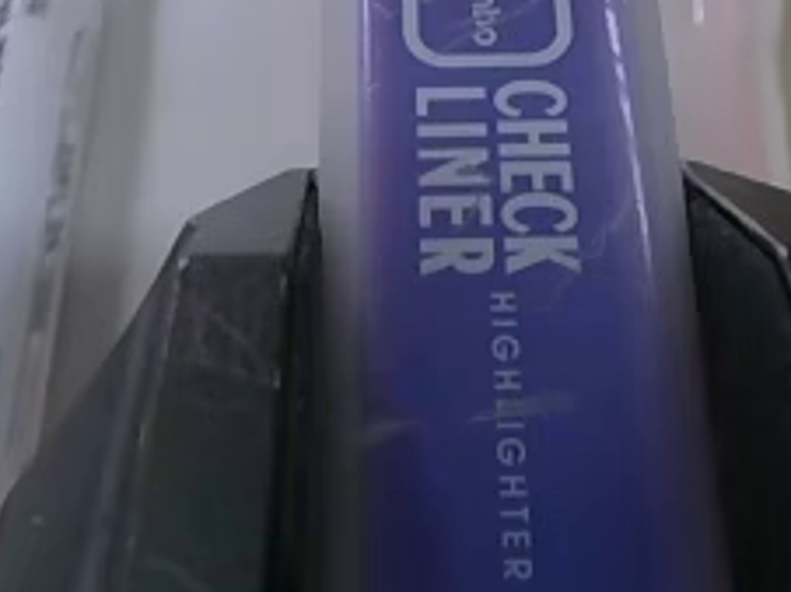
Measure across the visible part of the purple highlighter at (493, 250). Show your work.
True size ≈ 2.2 cm
Edges: (327, 250), (684, 250)
Size in the image = 684 - 327 = 357 px
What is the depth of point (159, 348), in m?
0.07
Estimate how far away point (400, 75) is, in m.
0.09
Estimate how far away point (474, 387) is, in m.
0.08
